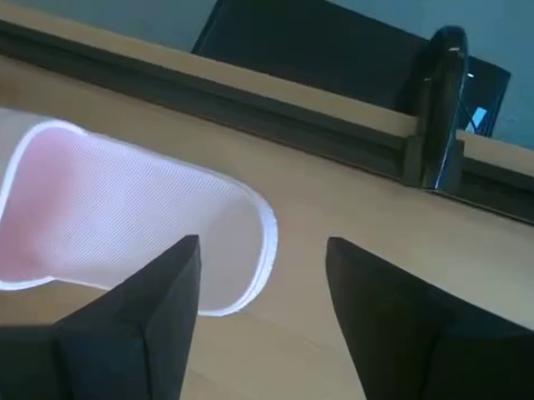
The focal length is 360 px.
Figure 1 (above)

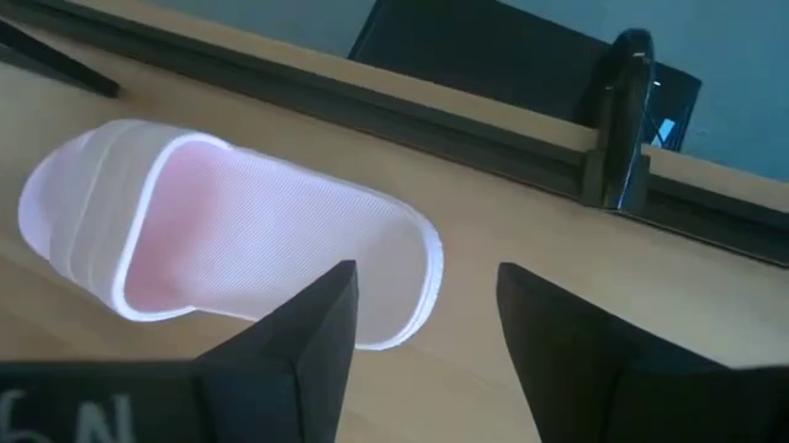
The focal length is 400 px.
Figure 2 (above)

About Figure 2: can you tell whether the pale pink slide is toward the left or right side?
left
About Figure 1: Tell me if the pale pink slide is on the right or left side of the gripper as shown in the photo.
left
